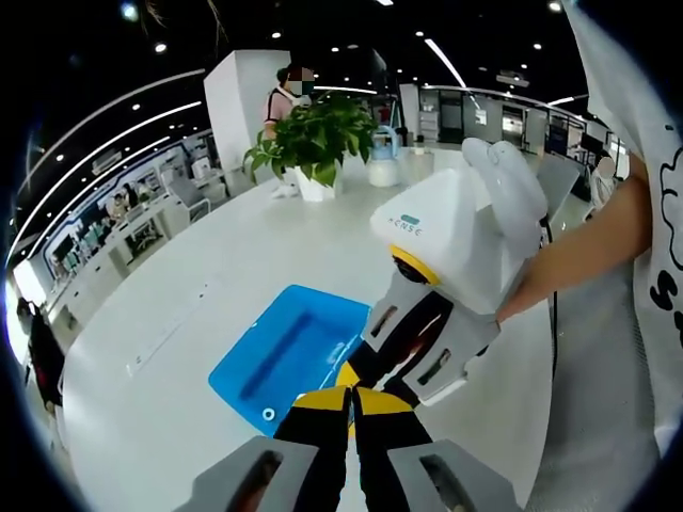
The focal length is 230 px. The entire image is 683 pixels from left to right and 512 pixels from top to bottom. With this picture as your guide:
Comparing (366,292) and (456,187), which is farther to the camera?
(366,292)

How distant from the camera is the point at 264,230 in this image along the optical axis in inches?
22.80

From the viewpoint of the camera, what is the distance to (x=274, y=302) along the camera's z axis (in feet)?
0.90

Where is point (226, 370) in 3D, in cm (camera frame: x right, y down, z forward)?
(-14.5, 10.9, 21.3)

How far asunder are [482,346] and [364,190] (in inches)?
27.09

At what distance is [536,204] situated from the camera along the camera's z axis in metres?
0.06

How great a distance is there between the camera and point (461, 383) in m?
0.12

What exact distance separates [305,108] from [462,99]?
5.25 meters

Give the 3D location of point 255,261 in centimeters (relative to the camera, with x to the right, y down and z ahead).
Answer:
(-21.4, -3.1, 46.3)

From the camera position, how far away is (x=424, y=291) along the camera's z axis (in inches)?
5.77

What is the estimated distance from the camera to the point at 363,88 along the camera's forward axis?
339.8 cm

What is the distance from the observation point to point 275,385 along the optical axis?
0.24 metres

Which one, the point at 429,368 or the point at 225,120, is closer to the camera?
the point at 429,368

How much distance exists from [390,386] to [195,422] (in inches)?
10.61

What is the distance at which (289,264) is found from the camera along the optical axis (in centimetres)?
43.8

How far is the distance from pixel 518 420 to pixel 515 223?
0.23m

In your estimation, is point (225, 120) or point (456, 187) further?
point (225, 120)
